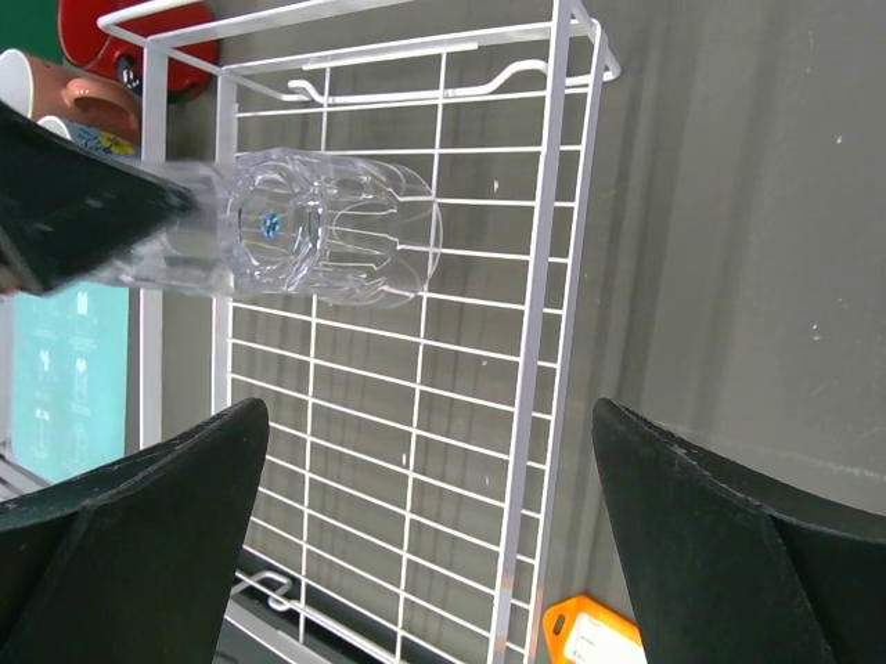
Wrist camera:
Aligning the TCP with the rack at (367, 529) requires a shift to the left.
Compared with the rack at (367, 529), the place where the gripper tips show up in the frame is higher.
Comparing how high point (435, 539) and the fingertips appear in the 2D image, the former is lower.
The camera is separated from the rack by 381 mm.
